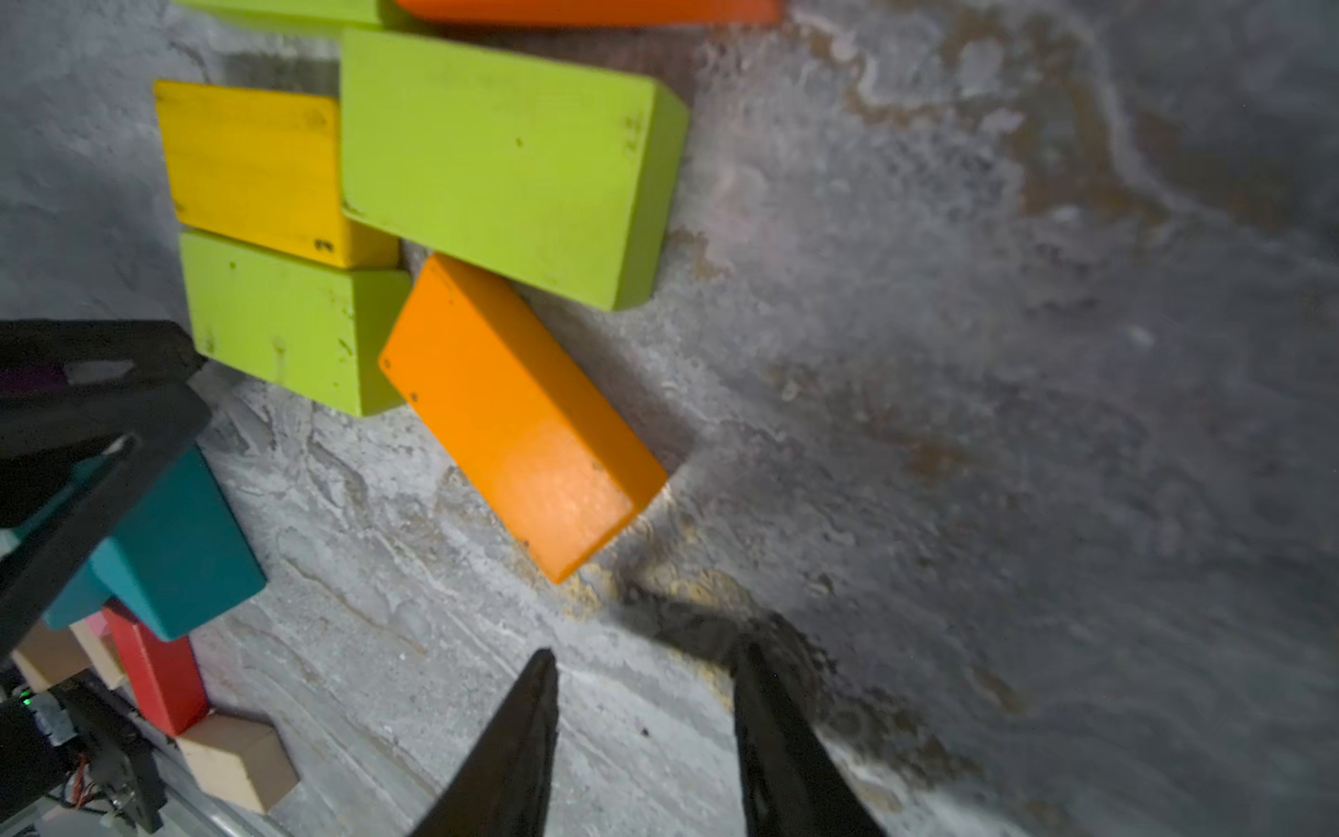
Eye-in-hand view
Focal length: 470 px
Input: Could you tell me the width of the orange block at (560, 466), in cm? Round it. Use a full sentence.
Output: The real-world width of the orange block at (560, 466) is close to 3 cm.
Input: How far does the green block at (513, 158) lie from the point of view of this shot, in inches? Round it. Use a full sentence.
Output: In camera coordinates, the green block at (513, 158) has a depth of 3 in.
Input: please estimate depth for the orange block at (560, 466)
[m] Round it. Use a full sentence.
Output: The orange block at (560, 466) is at a depth of 0.08 m.
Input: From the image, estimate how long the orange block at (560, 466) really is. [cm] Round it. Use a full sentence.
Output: The true length of the orange block at (560, 466), not its pixel size, is 6 cm.
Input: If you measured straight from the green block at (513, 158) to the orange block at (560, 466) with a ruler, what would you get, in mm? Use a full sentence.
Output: Going straight from the green block at (513, 158) to the orange block at (560, 466) covers 47 mm.
